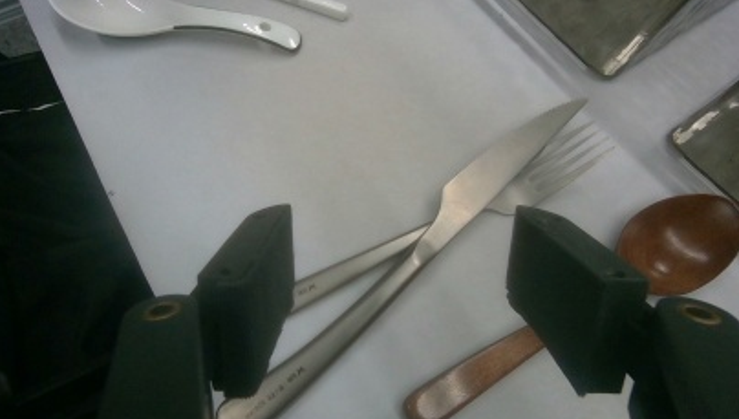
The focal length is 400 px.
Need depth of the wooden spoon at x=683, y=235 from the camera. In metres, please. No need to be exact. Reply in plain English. 0.19 m or so.
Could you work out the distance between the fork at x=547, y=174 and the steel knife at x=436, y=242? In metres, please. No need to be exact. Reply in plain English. Approximately 0.07 m.
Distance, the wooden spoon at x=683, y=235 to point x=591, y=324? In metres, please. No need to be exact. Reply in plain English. I get 0.16 m.
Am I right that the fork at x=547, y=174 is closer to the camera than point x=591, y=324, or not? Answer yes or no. no
